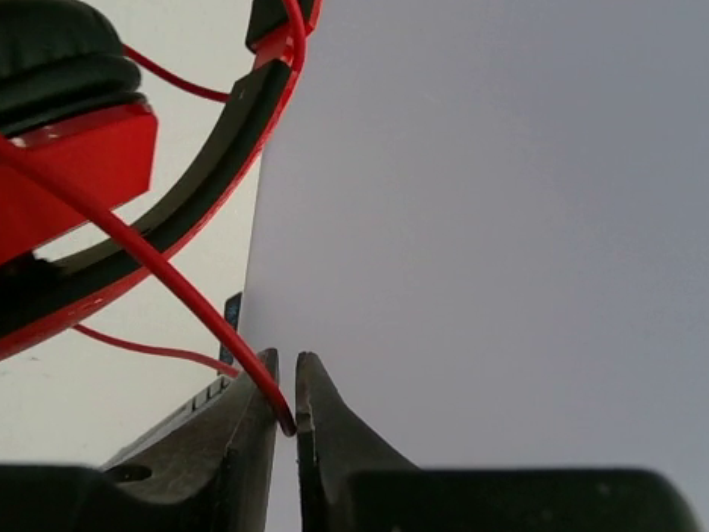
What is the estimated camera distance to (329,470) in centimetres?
7.4

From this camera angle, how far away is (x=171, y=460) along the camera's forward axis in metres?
0.077

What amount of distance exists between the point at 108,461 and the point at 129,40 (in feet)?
1.290

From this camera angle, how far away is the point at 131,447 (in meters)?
0.592

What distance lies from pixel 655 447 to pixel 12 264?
591 millimetres

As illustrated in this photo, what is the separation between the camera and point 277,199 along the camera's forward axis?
64.6cm

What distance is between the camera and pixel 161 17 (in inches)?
17.24

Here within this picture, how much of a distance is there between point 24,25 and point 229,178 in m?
0.054

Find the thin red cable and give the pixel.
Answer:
[152,259]

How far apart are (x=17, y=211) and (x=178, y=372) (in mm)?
566

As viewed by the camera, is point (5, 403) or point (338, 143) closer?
point (5, 403)

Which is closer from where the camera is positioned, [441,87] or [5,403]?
[5,403]

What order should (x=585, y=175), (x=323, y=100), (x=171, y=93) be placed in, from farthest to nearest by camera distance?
(x=323, y=100), (x=585, y=175), (x=171, y=93)

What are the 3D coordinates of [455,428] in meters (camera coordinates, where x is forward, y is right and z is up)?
(0.640, 0.108, -0.175)

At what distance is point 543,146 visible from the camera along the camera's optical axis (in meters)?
0.519

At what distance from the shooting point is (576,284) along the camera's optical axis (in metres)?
0.542

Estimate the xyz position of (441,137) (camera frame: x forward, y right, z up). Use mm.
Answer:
(553, 78, 116)

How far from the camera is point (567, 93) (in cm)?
49.9
